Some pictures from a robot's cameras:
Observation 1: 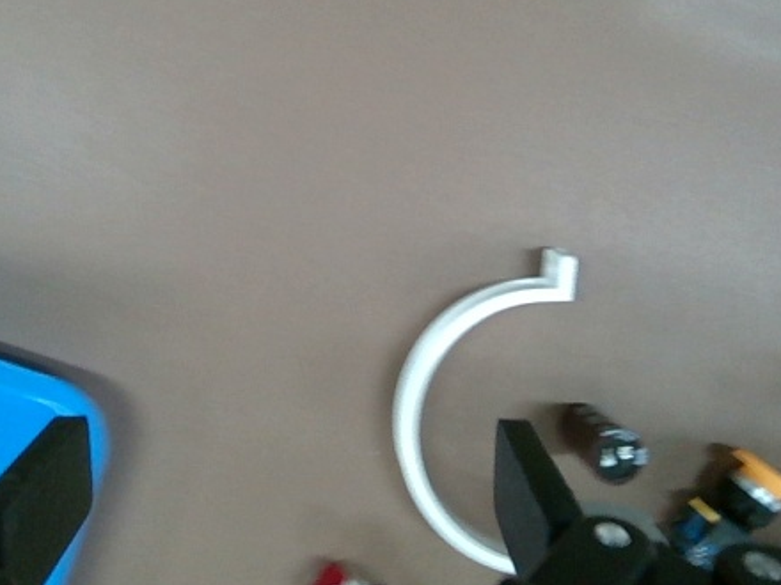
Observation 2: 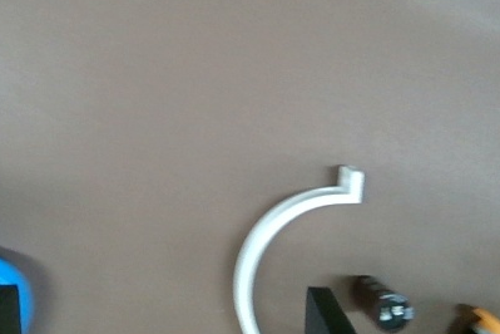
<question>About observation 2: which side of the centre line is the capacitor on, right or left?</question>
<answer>Right</answer>
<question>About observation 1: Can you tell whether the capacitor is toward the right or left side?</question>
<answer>Right</answer>
